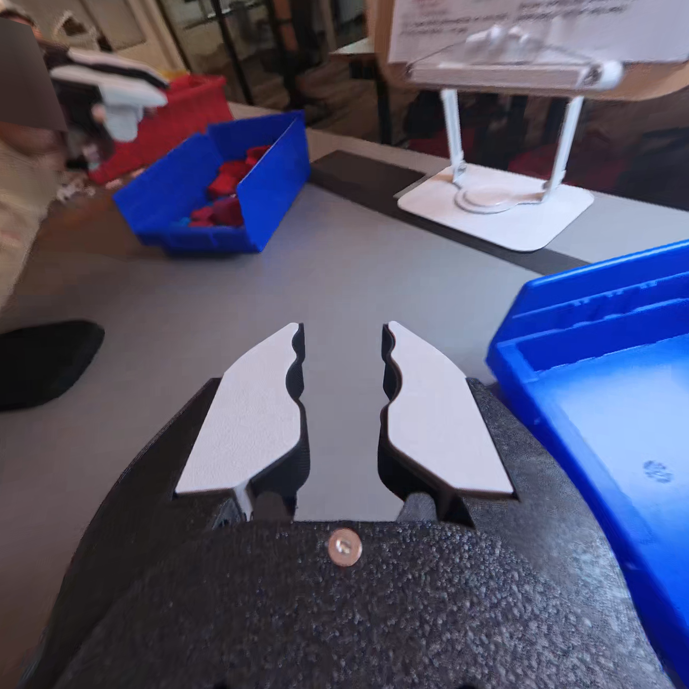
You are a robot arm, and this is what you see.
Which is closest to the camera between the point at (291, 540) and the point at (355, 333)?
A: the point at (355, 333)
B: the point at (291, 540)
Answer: B
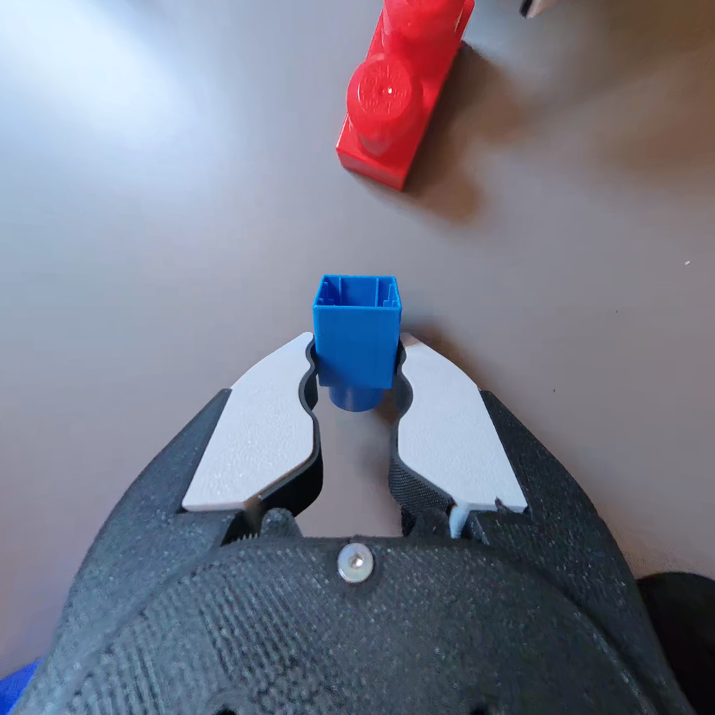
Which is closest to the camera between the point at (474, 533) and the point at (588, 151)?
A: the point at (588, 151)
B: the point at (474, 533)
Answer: B
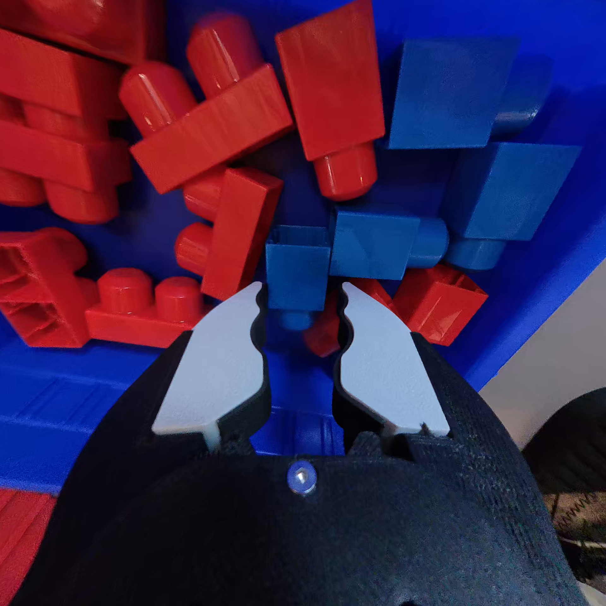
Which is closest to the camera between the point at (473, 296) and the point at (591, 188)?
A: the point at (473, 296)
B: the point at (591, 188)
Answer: B
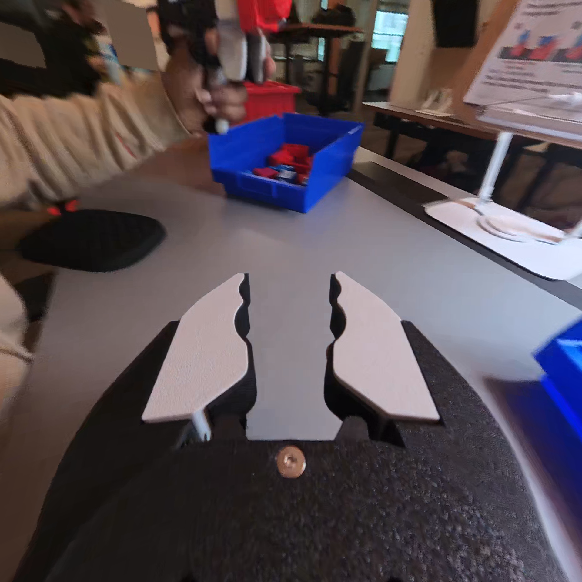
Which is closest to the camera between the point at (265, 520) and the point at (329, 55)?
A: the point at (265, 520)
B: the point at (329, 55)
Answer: A
